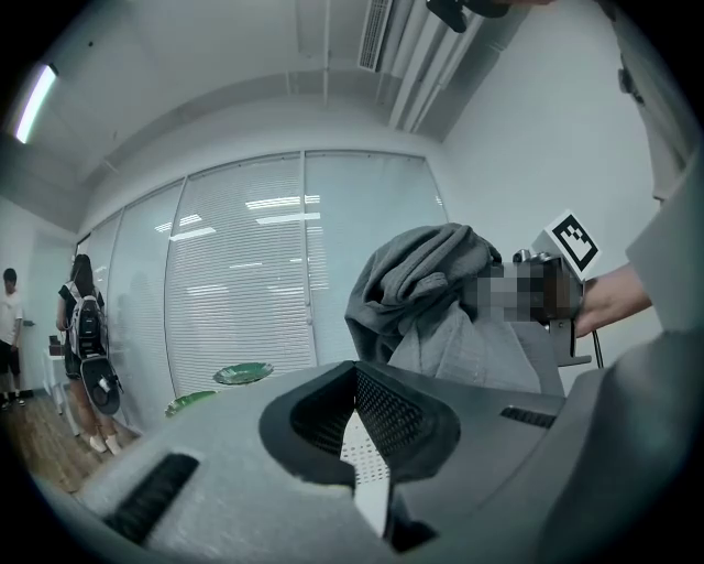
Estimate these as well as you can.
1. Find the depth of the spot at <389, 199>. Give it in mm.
It's about 1139 mm away.
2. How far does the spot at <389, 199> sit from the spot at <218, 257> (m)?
Around 1.264 m.
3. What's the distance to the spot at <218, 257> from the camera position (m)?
Its depth is about 0.921 m.
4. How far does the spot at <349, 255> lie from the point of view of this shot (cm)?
The camera is 103.3 cm from the spot at <349, 255>.
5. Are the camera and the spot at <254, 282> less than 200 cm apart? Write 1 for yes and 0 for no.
1
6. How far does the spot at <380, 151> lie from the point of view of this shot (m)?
It's roughly 1.195 m from the lens.
